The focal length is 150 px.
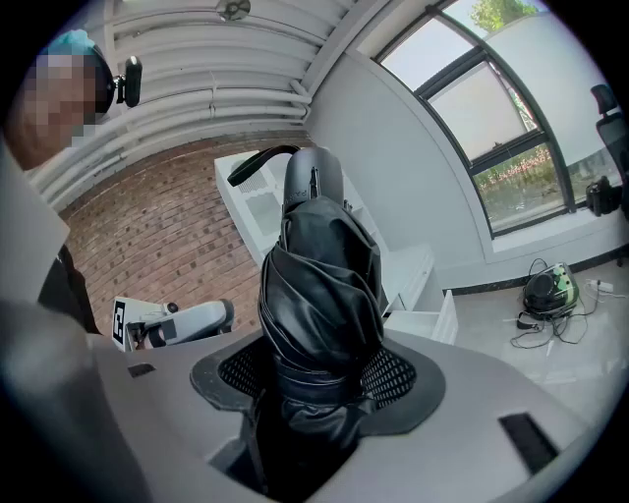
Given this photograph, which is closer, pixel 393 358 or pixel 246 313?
pixel 393 358

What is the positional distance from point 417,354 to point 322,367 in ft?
0.161

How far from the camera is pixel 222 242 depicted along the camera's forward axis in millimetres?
913

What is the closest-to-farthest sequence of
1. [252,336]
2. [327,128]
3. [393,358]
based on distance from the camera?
[393,358], [252,336], [327,128]

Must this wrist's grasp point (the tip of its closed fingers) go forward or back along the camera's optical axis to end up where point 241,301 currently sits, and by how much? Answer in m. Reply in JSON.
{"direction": "forward", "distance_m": 0.781}

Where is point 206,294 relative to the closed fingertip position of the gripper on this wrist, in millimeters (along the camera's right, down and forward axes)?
(-681, 214, 688)

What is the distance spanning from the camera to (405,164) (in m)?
1.078

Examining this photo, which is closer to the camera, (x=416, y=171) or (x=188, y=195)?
(x=188, y=195)

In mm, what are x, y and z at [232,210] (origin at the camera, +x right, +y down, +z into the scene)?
(-520, -256, 834)

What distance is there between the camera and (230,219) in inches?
38.12

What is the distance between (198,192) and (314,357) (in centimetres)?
129.4

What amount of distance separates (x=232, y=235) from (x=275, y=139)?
3.917 ft

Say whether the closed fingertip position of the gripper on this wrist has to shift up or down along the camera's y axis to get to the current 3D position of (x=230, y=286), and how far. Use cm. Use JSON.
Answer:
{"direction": "down", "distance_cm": 17.2}

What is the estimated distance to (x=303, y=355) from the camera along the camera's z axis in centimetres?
6.6

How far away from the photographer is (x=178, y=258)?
74.7cm

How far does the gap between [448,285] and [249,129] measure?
264.1cm

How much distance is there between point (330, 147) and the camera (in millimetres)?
1513

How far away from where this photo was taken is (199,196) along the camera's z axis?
34.73 inches

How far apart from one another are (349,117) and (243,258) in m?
1.661

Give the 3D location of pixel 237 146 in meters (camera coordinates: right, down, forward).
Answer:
(-0.735, -0.982, 1.119)

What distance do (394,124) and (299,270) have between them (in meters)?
1.584

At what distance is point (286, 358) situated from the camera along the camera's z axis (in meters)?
0.069

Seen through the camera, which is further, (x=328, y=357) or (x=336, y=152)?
(x=336, y=152)

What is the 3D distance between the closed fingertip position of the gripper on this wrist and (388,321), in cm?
75.2

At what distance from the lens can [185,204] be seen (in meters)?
0.822

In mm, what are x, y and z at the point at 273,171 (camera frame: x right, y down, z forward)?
(-349, -665, 1112)

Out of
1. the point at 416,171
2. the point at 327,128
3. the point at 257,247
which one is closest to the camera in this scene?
the point at 257,247
